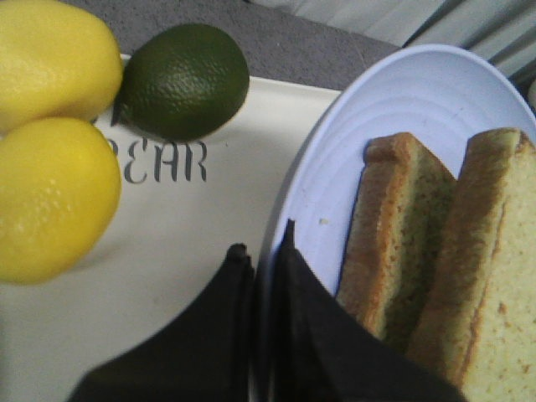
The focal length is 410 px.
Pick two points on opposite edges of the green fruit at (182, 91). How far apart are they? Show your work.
Physical size ≈ 7.8 cm
Endpoints: (169, 140), (201, 24)
Apparent size = √((201 − 169)² + (140 − 24)²) = 120 px
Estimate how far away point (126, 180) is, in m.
0.25
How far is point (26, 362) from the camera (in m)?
0.18
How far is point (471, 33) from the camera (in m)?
0.58
